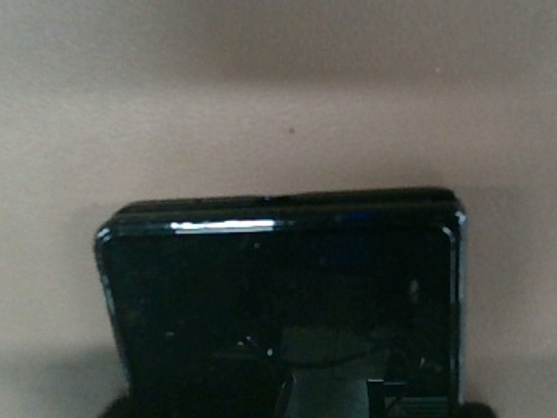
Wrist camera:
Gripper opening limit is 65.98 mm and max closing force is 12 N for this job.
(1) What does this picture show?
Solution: A close-up of a shiny black rectangular object with rounded corners against a plain beige-grey surface.
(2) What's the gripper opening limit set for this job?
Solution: The gripper opening limit is 65.98 mm.
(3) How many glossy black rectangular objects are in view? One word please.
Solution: One
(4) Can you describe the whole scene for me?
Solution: A glossy black, flat object with rounded corners sits in the lower part of the frame, with light glinting along its top edge. Behind it is a plain beige-grey surface with a small dark speck and some soft shading. The image is a bit blurry, and dark shapes show at the bottom edge.
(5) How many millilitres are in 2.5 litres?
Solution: There are 2500 millilitres in 2.5 litres.
(6) From where this photo was taken, how far away is the spot at column 290, row 321?
Solution: Around 4.9 in
